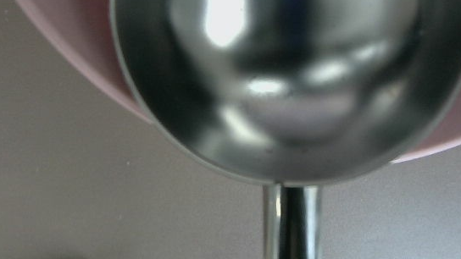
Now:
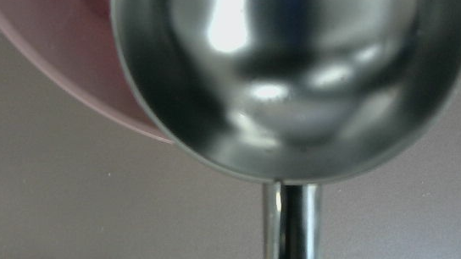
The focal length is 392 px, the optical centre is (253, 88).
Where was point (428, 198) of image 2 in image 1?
[452, 186]
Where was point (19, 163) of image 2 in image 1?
[28, 152]
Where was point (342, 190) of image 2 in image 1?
[367, 179]
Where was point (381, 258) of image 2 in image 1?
[400, 243]
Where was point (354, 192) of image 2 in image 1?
[379, 181]
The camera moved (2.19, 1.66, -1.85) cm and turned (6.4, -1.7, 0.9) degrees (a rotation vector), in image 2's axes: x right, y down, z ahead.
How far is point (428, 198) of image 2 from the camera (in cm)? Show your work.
Match in image 1: (452, 186)
Lens distortion: small
Without the rotation = (452, 186) rotated by (-6.4, 1.7, -0.9) degrees = (476, 233)
Parallax in x = 476 - 428 = 48 px
Pixels from centre = 476 - 253 = 223 px
Depth = (focal length · move right - pixels from centre · move ahead) / parallax = (392 · 2.19 - 223 · (-1.85)) / 48 = (858.48 - (-412.55)) / 48 = 1271.03 / 48 = 26.5 cm
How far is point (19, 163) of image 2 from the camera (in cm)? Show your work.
Match in image 1: (28, 152)
Lens distortion: small
Without the rotation = (28, 152) rotated by (-6.4, 1.7, -0.9) degrees = (39, 200)
Parallax in y = 200 - 163 = 37 px
Pixels from centre = 200 - 88 = 112 px
Depth = (focal length · move down - pixels from centre · move ahead) / parallax = (392 · 1.66 - 112 · (-1.85)) / 37 = (650.72 - (-207.2)) / 37 = 857.92 / 37 = 23.2 cm
